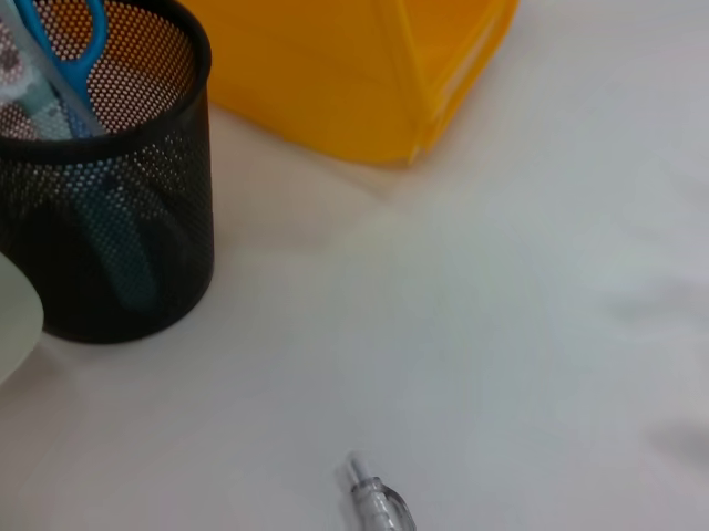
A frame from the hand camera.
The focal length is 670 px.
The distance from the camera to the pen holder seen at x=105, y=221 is 0.211 meters.
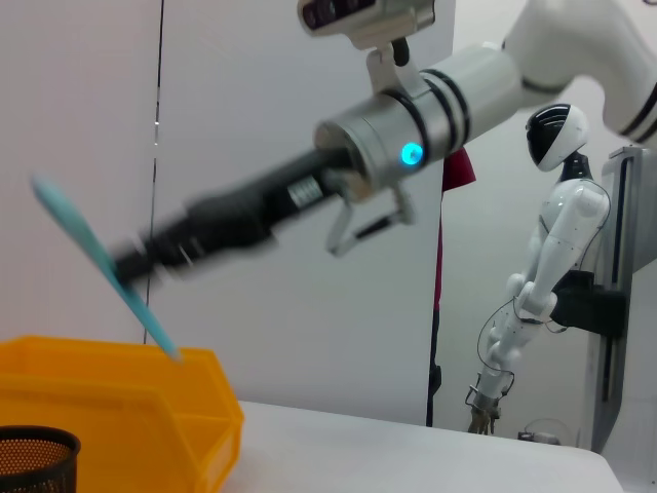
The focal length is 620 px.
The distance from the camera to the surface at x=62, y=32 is 0.667 meters.
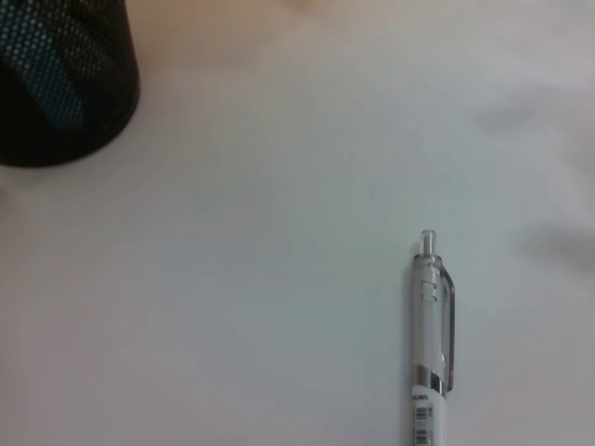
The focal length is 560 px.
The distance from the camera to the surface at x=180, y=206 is 0.228 meters.
